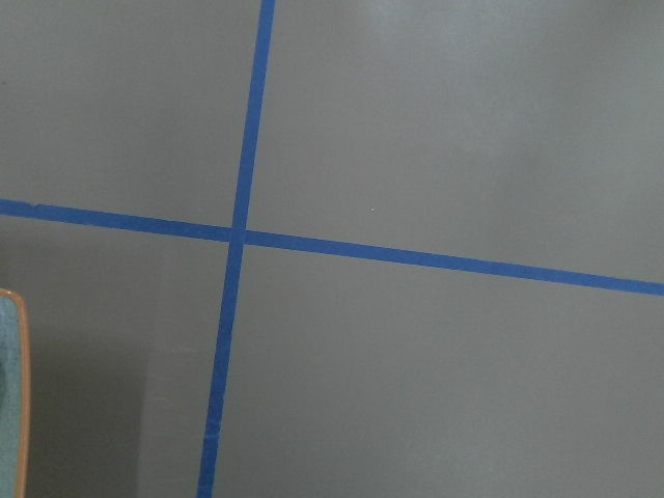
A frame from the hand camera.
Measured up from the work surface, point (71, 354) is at 0 millimetres.
